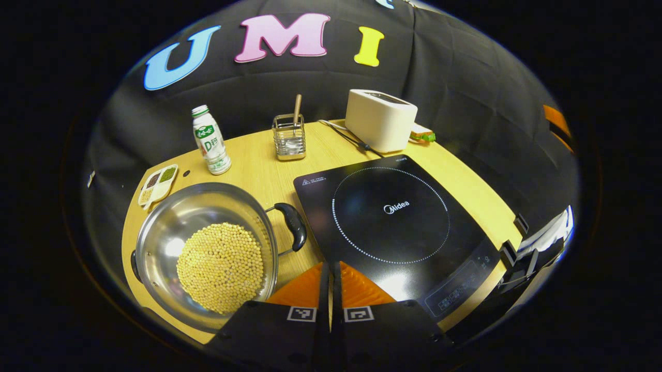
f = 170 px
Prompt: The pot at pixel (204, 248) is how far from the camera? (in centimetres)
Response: approximately 20.6 centimetres

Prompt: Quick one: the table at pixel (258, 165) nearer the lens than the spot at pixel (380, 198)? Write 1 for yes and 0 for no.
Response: 0

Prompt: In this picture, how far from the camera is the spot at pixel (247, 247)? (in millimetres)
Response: approximately 223 millimetres

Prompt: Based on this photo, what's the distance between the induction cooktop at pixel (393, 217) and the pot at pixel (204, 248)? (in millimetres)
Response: approximately 316 millimetres

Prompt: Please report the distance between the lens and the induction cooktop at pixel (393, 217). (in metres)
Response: approximately 0.227 metres

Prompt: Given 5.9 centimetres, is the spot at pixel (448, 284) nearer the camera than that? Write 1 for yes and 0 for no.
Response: 0

